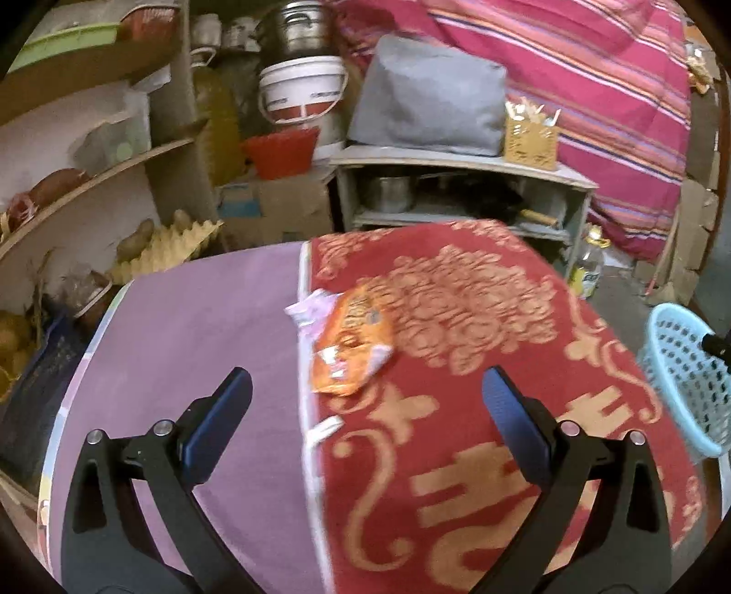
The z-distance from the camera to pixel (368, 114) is 787 mm.
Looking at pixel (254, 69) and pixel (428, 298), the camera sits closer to pixel (428, 298).
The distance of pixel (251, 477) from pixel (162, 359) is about 184 mm.
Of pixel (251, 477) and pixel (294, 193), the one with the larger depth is pixel (294, 193).
